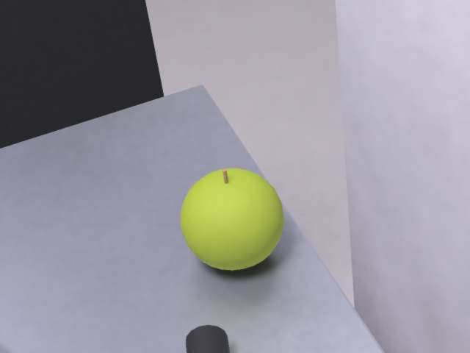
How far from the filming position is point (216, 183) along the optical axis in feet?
2.096

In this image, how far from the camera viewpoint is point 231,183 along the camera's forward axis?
0.637 meters

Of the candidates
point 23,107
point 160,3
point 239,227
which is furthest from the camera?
point 160,3

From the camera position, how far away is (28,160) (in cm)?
78.0

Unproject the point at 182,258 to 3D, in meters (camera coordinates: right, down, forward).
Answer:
(-0.034, 0.054, 0.679)

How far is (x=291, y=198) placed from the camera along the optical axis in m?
1.972

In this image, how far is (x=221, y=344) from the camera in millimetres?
588

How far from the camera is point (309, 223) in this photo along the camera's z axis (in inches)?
75.31

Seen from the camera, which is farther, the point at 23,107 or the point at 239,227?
the point at 23,107

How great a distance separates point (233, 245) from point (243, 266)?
0.022 meters

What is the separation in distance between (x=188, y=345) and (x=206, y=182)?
0.106m

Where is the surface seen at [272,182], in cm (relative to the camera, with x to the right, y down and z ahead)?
(7.4, 1.2, 201.6)

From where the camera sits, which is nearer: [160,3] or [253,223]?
[253,223]

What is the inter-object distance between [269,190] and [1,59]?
1.433 feet

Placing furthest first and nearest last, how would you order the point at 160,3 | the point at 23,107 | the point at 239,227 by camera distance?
the point at 160,3
the point at 23,107
the point at 239,227

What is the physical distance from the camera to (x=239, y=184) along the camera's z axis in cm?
63.6

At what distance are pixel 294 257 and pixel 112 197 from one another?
147 millimetres

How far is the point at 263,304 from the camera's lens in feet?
2.096

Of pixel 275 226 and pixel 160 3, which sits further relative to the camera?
pixel 160 3

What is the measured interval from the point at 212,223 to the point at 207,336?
73 millimetres

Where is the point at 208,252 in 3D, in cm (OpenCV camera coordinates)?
(-1.6, 4.7, 63.6)

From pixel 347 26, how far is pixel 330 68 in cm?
146.4

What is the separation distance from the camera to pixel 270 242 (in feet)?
2.098
